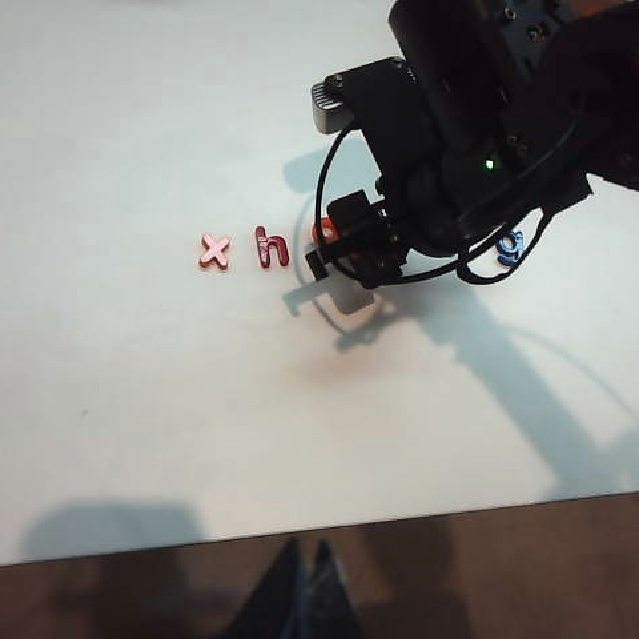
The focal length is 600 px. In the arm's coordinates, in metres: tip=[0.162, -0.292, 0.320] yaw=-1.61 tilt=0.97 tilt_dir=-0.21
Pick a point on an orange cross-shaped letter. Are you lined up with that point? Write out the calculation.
Orange cross-shaped letter: pixel (214, 249)
Where the gripper would land if it went straight down: (200, 601)
Gap right in the picture ≈ -0.034 m (measured parallel to the ground, though from here the point appears right of the landing spot)
Gap up in the picture ≈ 0.222 m
Picture right, in the arm's axes = (cos(yaw), sin(yaw)) = (cos(-1.61), sin(-1.61)) = (-0.039, -0.999)
Picture up, in the arm's axes = (-sin(yaw), cos(yaw)) = (0.999, -0.039)
Move = gap right · picture right + gap up · picture up = -0.034 · (-0.039, -0.999) + 0.222 · (0.999, -0.039) = (0.223, 0.025) m
New position = tip + move = (0.162, -0.292) + (0.223, 0.025) = (0.385, -0.267) m
Length of the move = √(0.223² + 0.025²) = 0.224 m
Lined up (within 0.02 m)? 0.224 ≥ 0.02, so no
